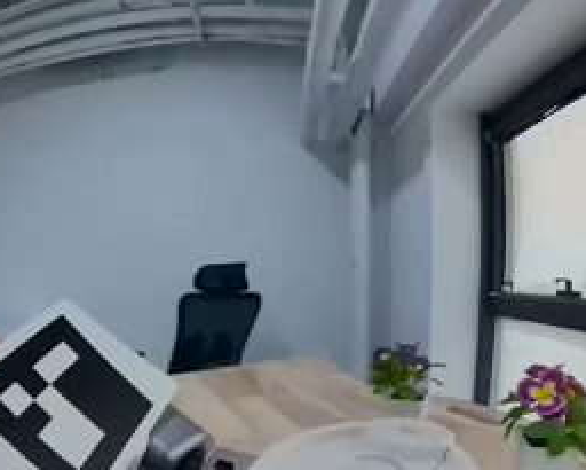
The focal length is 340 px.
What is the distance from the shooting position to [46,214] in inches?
99.54

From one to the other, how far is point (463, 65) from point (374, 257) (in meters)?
1.253

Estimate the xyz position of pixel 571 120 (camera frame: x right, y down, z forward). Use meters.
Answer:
(0.931, -0.465, 1.005)

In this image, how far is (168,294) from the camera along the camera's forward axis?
2.454 meters

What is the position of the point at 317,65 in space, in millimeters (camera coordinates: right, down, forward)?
(95, -805, 1652)

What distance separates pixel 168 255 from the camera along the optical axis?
2.492 meters

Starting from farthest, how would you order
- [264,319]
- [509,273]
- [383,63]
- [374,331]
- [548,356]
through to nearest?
[264,319] > [374,331] > [383,63] > [509,273] > [548,356]

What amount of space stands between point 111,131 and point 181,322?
1634 mm

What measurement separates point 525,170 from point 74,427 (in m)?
1.600

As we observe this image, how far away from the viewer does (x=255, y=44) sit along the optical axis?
2717 mm

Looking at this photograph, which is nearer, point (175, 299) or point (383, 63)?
point (383, 63)

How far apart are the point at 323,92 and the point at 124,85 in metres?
1.691

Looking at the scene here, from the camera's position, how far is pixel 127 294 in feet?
8.040

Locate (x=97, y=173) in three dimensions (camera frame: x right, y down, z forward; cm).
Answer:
(-145.8, -51.3, 257.3)

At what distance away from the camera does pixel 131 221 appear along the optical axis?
2.523 m

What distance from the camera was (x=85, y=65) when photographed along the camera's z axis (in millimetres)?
2708

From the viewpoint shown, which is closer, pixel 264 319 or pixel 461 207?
pixel 461 207

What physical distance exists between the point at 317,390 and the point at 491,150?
53.45 inches

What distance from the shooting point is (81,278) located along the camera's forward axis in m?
2.463

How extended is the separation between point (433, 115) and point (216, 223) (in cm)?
160.0

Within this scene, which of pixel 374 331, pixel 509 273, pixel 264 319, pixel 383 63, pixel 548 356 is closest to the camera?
pixel 548 356

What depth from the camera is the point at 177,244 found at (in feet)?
8.215
